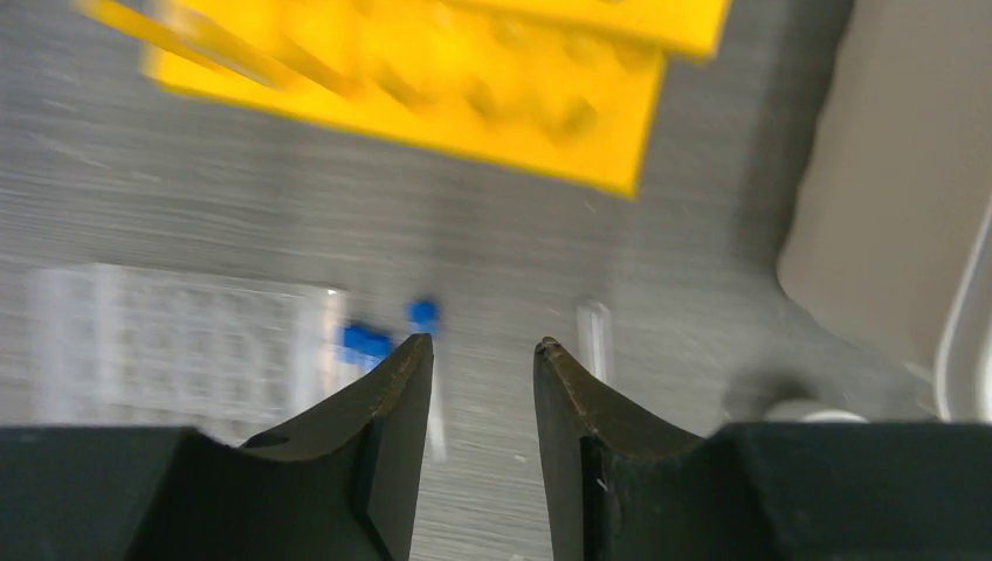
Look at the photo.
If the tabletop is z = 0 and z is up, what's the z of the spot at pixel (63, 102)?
It's 0.0 cm up.

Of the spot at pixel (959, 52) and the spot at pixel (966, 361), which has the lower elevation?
It's the spot at pixel (959, 52).

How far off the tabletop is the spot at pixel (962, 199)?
Its height is 11.2 cm.

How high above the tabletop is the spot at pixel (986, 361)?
Its height is 14.2 cm.

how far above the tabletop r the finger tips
The drop is 10.0 cm.

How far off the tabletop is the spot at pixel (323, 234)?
It's 0.0 cm up.

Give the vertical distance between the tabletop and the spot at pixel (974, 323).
Its height is 13.3 cm.

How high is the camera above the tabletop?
It's 24.5 cm up.

